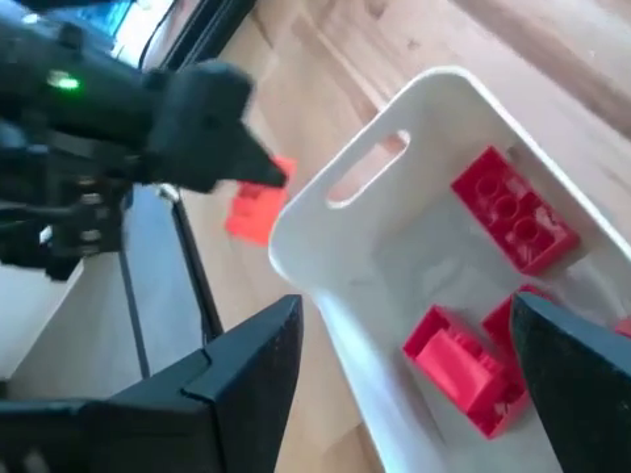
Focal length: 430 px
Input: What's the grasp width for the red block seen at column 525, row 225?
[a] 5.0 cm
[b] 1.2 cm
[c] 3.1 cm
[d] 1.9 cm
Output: c
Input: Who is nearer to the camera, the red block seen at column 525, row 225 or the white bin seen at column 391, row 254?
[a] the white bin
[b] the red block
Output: b
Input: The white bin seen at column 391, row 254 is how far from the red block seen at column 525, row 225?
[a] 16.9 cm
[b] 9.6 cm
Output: b
